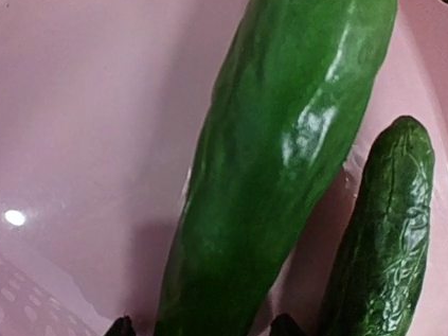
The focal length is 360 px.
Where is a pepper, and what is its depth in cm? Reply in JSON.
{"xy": [306, 54], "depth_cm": 5.7}
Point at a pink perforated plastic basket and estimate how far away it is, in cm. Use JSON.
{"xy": [50, 24], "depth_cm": 8.4}
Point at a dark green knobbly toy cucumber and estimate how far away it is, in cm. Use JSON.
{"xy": [372, 295], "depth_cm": 6.7}
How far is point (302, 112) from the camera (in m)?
0.06
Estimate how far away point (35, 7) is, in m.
0.08
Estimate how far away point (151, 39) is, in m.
0.09
